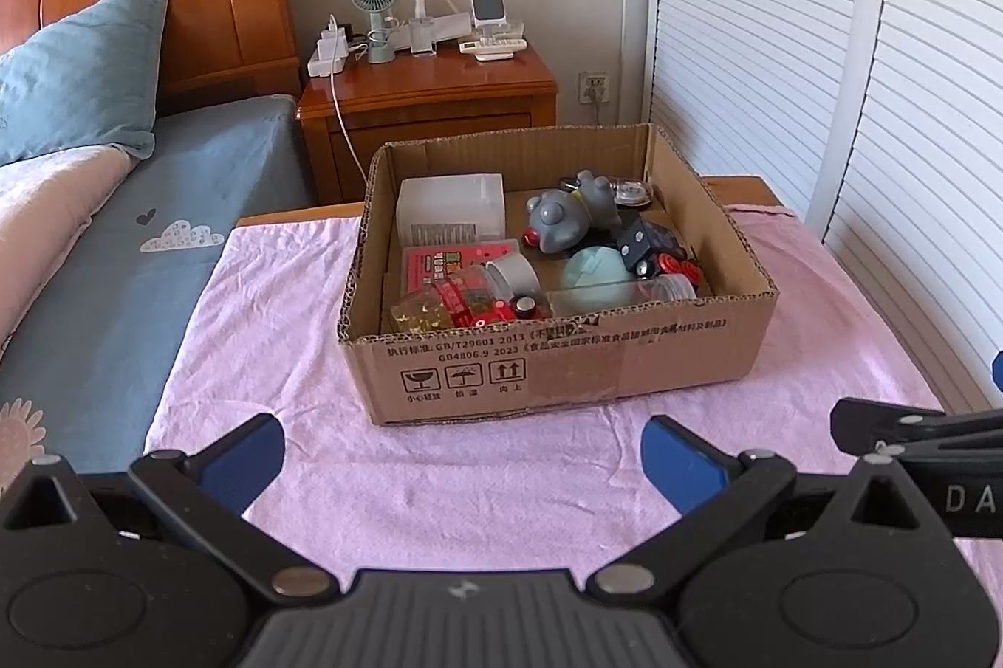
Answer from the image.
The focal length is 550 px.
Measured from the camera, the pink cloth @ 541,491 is 11.3 inches away.
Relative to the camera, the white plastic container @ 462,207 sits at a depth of 16.2 inches.
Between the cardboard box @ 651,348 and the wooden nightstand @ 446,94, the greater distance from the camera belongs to the wooden nightstand.
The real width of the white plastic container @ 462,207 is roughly 3.2 inches.
